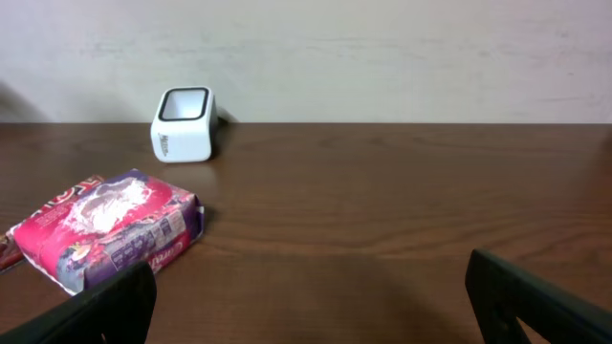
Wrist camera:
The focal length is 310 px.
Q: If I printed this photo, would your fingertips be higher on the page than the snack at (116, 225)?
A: No.
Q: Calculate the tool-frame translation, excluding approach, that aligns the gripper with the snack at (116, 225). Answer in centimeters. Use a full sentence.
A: The alignment correction needed for the snack at (116, 225) in the gripper's own frame is 17.0 cm to the left and 8.9 cm down.
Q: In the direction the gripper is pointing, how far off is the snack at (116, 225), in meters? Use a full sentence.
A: The forward offset of the snack at (116, 225) from the gripper's fingertips along the tool axis is 0.160 m.
